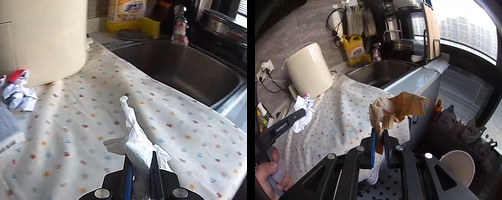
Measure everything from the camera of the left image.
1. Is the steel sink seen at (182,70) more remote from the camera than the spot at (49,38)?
yes
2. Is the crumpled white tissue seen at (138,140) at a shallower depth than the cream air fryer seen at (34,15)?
yes
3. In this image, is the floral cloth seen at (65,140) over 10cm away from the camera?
yes
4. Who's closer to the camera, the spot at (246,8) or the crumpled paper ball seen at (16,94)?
the crumpled paper ball seen at (16,94)
